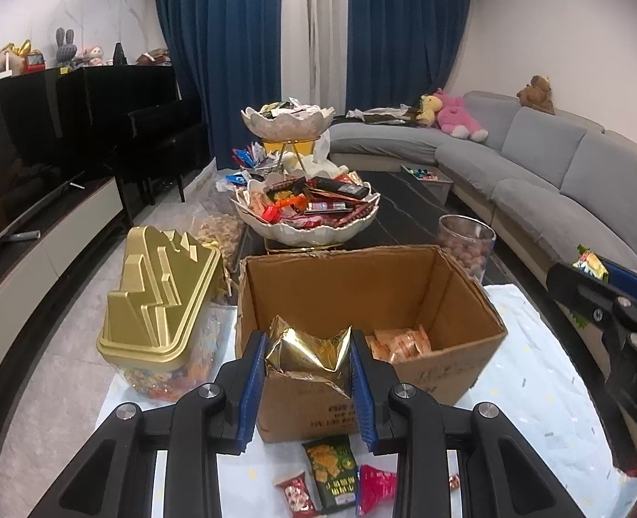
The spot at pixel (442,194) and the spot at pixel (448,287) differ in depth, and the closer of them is the spot at pixel (448,287).
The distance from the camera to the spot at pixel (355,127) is 1.8 m.
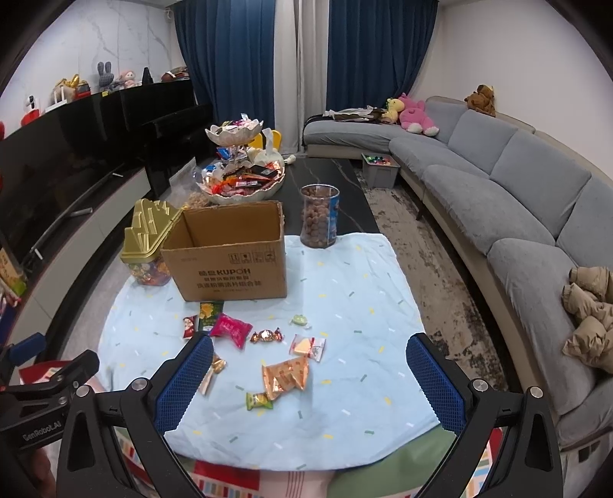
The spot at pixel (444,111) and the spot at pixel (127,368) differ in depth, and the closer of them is the spot at pixel (127,368).
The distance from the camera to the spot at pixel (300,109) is 2.2 m.
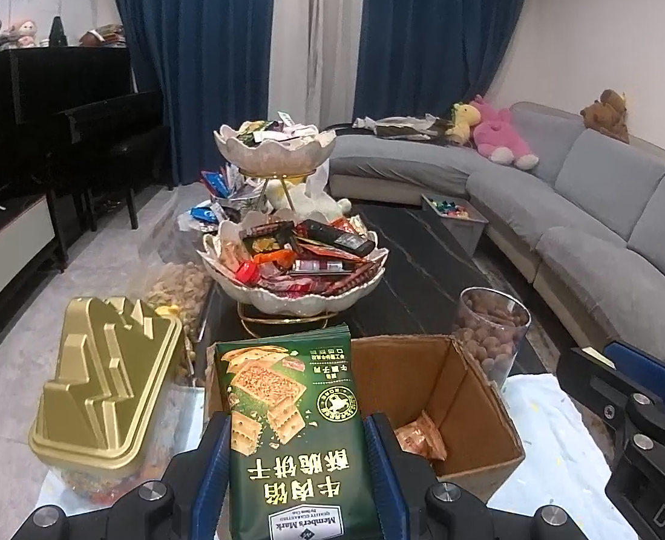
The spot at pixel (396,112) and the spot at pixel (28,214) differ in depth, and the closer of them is the spot at pixel (28,214).
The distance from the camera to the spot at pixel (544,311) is 1.4 m.
